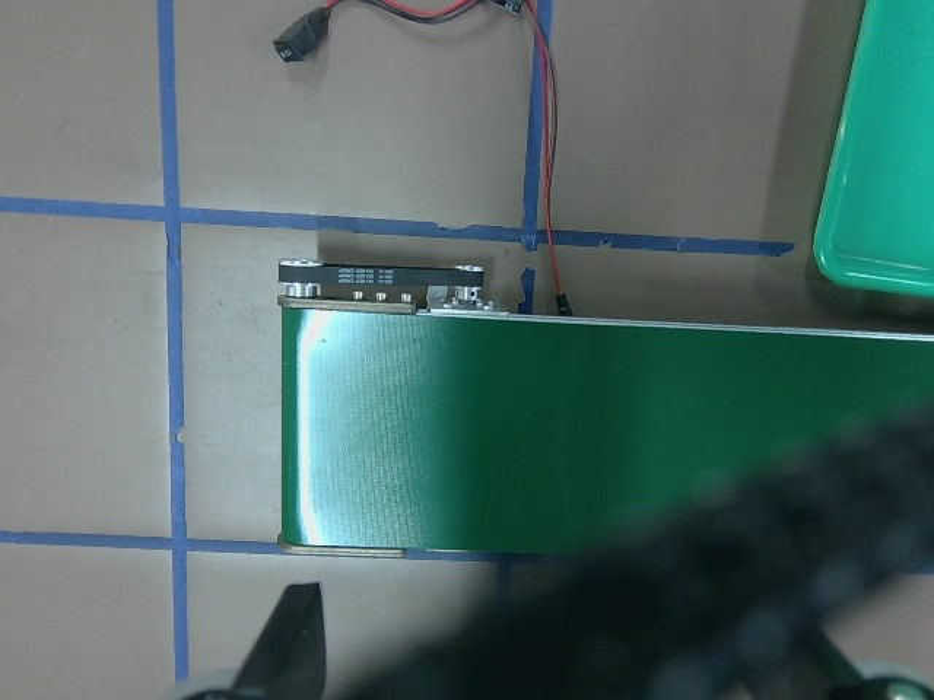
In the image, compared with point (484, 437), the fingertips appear lower.
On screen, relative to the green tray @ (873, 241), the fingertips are lower.
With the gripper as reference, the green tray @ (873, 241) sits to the right.
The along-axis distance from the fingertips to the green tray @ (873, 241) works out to 32.3 centimeters.
